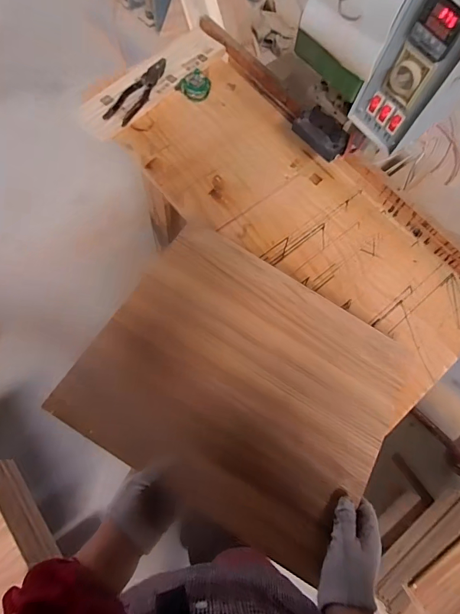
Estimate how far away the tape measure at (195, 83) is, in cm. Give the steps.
Edges: (182, 77), (208, 96)
Real span across the line of sight ~ 6.6 cm
Apparent span = sqrt((208 - 182)**2 + (96 - 77)**2) = 32 px
Focal length ~ 370 px
Depth = focal length * real span / apparent span = 370 * 6.6 / 32 = 76.3 cm
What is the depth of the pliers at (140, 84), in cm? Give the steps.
Edges: (162, 58), (108, 119)
Real span across the line of sight ~ 16.6 cm
Apparent span = sqrt((162 - 108)**2 + (119 - 58)**2) = 81 px
Depth = focal length * real span / apparent span = 370 * 16.6 / 81 = 75.8 cm
